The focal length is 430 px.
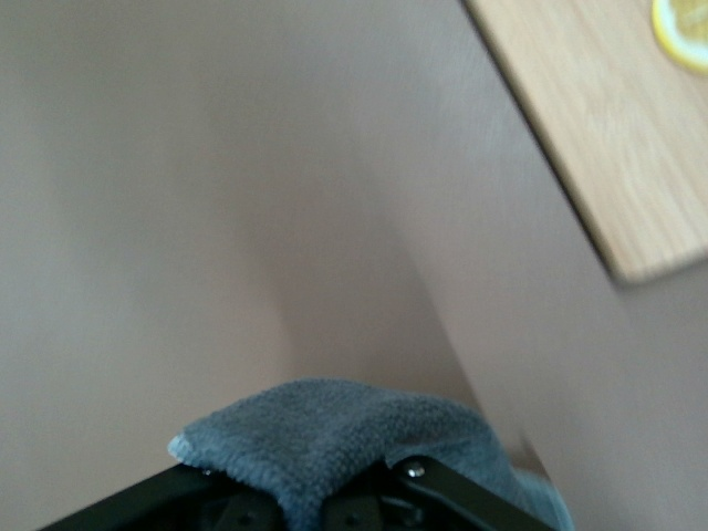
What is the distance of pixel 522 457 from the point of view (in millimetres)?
203

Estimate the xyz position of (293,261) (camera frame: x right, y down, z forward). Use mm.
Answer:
(-36, -3, 246)

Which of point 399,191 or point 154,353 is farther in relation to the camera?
point 154,353

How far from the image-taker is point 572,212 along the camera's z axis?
200 mm

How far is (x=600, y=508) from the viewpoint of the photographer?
193mm

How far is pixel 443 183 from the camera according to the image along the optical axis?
0.220 meters

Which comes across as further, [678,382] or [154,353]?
[154,353]

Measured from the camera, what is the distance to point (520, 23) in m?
0.202

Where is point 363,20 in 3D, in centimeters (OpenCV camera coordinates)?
(0.4, -13.7, 23.6)

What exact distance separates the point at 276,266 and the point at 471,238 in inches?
4.38

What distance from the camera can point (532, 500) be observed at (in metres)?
0.187

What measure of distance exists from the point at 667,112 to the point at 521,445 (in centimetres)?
16.2

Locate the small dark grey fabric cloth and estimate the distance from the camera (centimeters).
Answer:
(332, 426), 10.9 centimeters

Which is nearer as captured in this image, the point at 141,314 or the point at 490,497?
the point at 490,497

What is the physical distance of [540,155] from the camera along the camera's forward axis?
0.205m

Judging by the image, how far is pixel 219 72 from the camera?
0.266 metres

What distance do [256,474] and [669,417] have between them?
7.24 inches

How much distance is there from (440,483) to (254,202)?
0.640 ft
